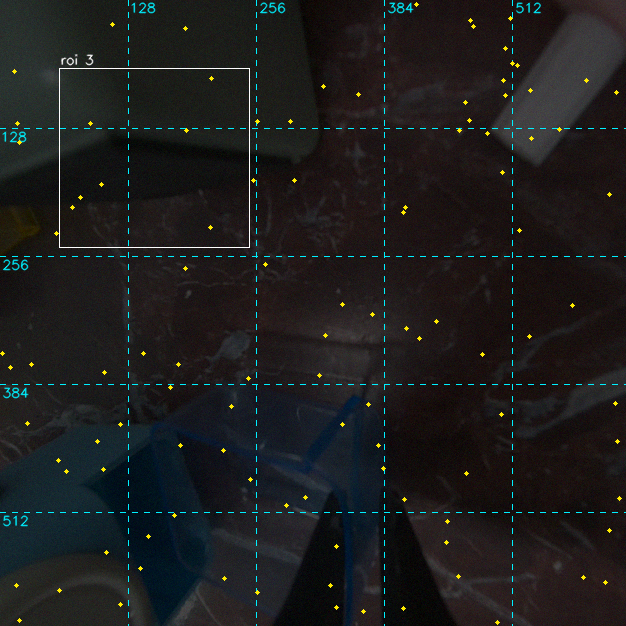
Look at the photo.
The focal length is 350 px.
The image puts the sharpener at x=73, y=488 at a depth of 4 inches.
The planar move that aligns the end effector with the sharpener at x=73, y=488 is 3 inches left and 0 inches up.
